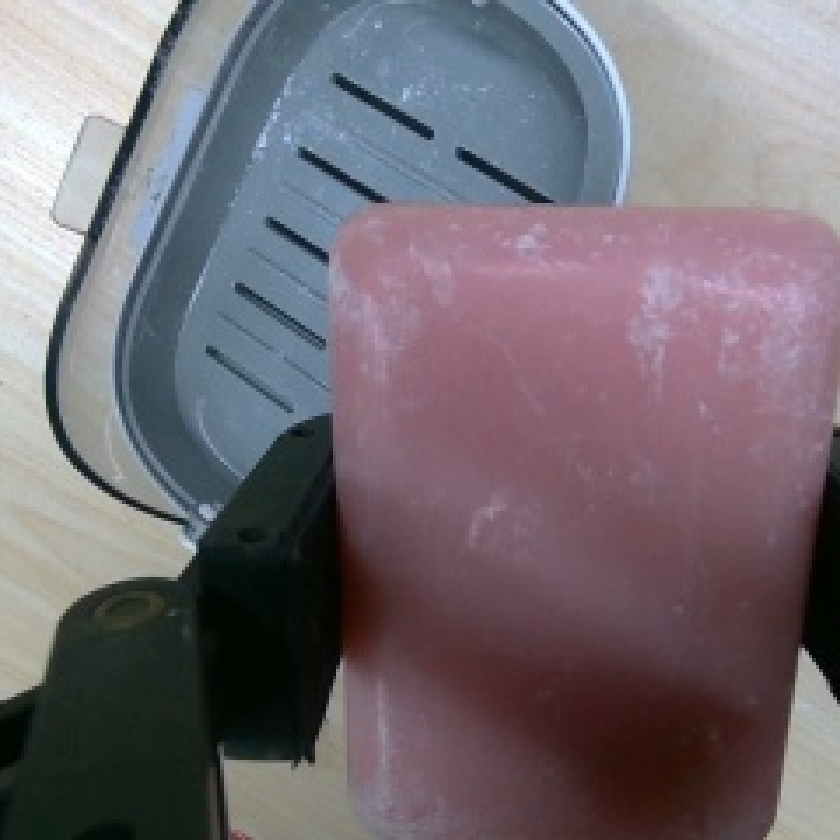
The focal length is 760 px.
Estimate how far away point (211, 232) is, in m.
0.167
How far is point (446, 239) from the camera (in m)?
0.072
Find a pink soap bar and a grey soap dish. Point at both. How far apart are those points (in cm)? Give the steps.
Pink soap bar: at (586, 355), depth ≈ 7.2 cm
Grey soap dish: at (323, 106), depth ≈ 15.8 cm
Gap across the image ≈ 7.4 cm
Depth gap = 15.8 − 7.2 = 8.6 cm
Distance = √(gap across the image² + depth gap²) = √(7.4² + 8.6²) = 11.3 cm
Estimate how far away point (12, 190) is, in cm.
19.4
